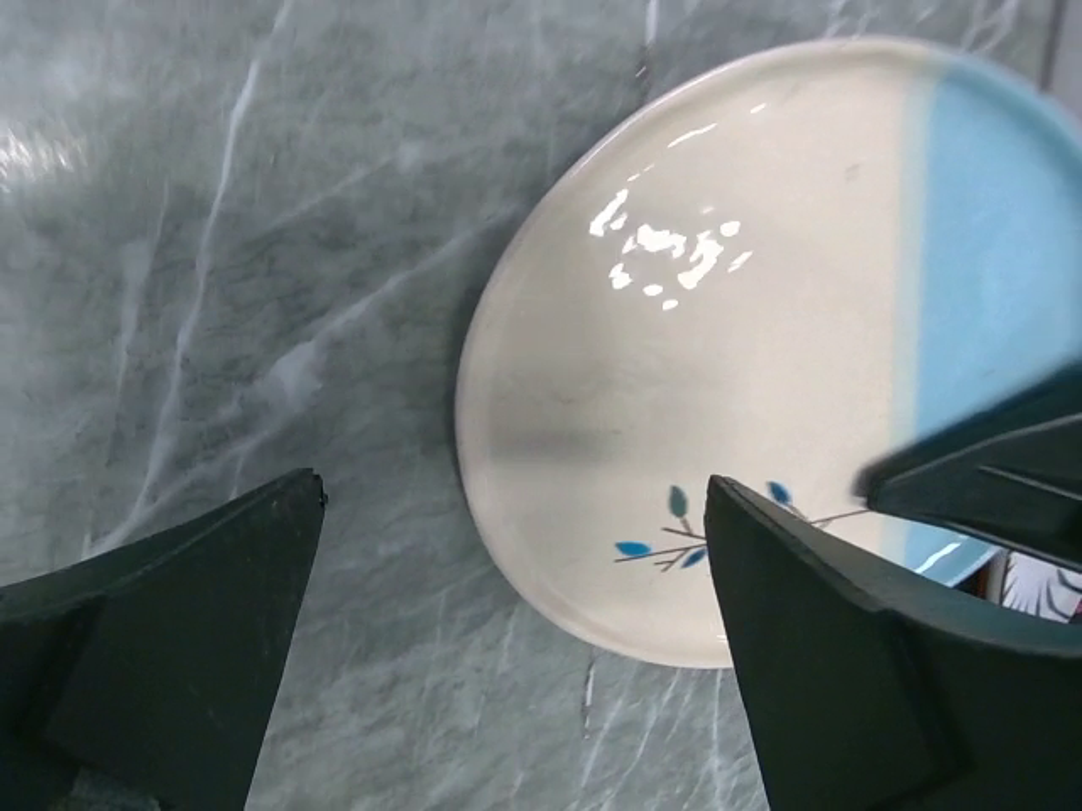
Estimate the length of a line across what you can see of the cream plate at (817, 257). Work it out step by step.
True size ≈ 19.3 cm
Opposite edges: (633, 655), (905, 42)
Size in the image = √((905 − 633)² + (655 − 42)²) = 671 px
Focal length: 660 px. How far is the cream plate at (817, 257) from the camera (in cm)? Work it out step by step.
Distance = focal length × true size / size in the image = 660 × 19.3 / 671 = 19.0 cm
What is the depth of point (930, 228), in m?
0.190
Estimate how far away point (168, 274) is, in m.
0.153
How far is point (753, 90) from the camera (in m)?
0.164
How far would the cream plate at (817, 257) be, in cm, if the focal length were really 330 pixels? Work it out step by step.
Distance = focal length × true size / size in the image = 330 × 19.3 / 671 = 9.5 cm
